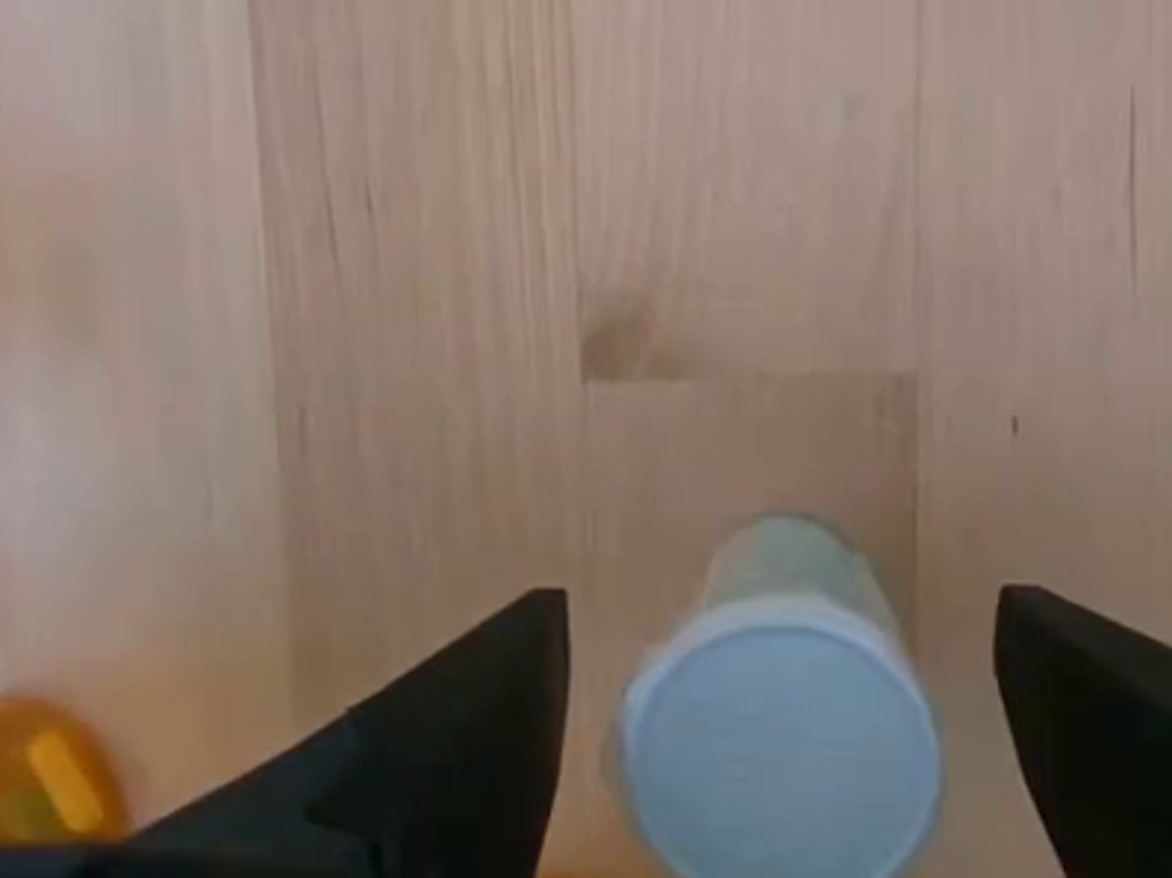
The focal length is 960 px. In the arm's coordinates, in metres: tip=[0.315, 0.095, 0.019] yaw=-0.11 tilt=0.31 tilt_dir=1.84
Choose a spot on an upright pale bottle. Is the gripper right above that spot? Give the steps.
Upright pale bottle: pixel (778, 738)
Spot straight below the gripper: (802, 630)
Gap right in the image ≈ -0.001 m
Gap up in the image ≈ 0.000 m
Image right, in the arm's axes = (cos(yaw), sin(yaw)) = (cos(-0.11), sin(-0.11)) = (0.994, -0.110)
Image up, in the arm's axes = (-sin(yaw), cos(yaw)) = (0.110, 0.994)
Move = gap right · image right + gap up · image up = -0.001 · (0.994, -0.110) + 0.000 · (0.110, 0.994) = (-0.001, 0.000) m
Target = tip + move = (0.315, 0.095) + (-0.001, 0.000) = (0.314, 0.095) m
Length of the move = √((-0.001)² + 0.000²) = 0.001 m
Lined up (within 0.02 m)? 0.001 < 0.02, so yes
